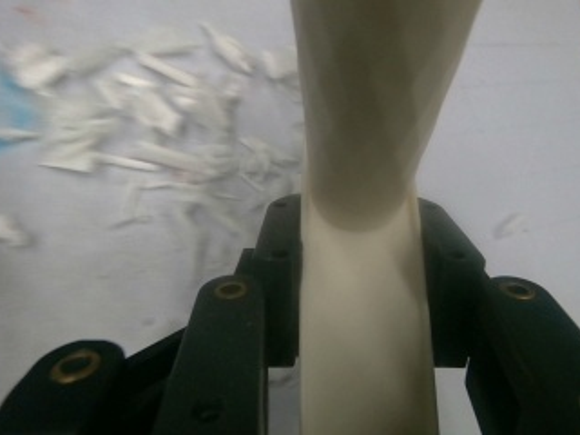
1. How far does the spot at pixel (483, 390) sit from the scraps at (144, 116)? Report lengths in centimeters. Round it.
16 cm.
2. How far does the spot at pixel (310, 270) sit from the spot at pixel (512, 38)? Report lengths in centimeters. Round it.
25 cm.
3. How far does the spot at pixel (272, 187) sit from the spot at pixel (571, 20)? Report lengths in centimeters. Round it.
27 cm.
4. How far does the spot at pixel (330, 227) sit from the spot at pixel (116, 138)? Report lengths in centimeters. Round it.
11 cm.
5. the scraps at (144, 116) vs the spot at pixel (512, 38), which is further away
The spot at pixel (512, 38).
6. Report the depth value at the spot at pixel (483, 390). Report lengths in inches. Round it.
3 in.
